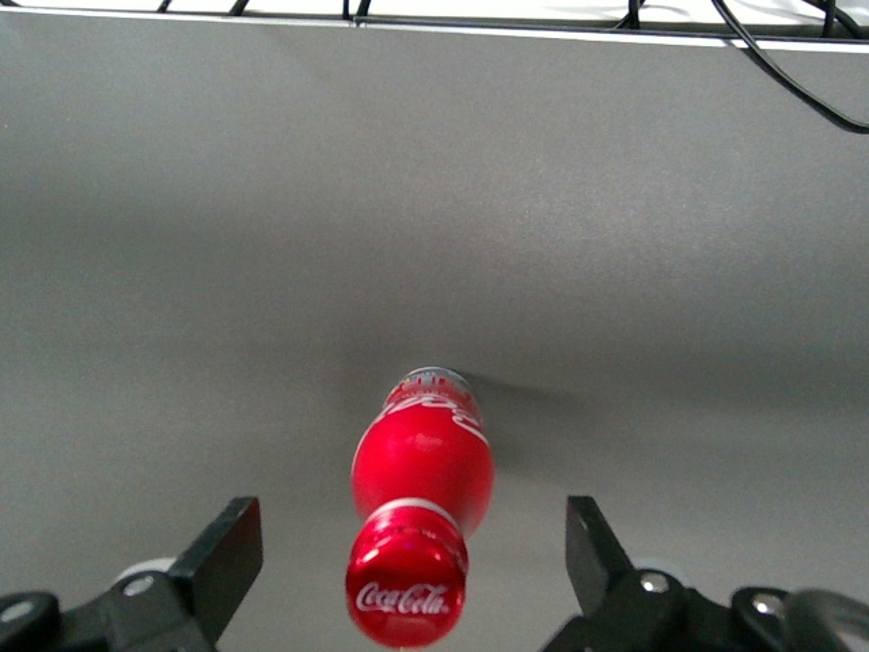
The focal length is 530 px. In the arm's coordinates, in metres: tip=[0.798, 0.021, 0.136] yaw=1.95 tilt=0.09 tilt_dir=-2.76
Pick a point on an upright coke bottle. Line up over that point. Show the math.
Upright coke bottle: pixel (420, 523)
Spot straight below the gripper: (407, 506)
Error right in the image ≈ 0.005 m
Error up in the image ≈ 0.007 m (measured parallel to the ground, though from here the point appears below the landing spot)
Image right, in the arm's axes = (cos(yaw), sin(yaw)) = (cos(1.95), sin(1.95)) = (-0.370, 0.929)
Image up, in the arm's axes = (-sin(yaw), cos(yaw)) = (-0.929, -0.370)
Move = error right × image right + error up × image up = 0.005 × (-0.370, 0.929) + 0.007 × (-0.929, -0.370) = (-0.008, 0.002) m
New position = tip + move = (0.798, 0.021) + (-0.008, 0.002) = (0.790, 0.023) m
Distance to move = √((-0.008)² + 0.002²) = 0.008 m
Already lined up (within 0.02 m)? 0.008 < 0.02, so yes
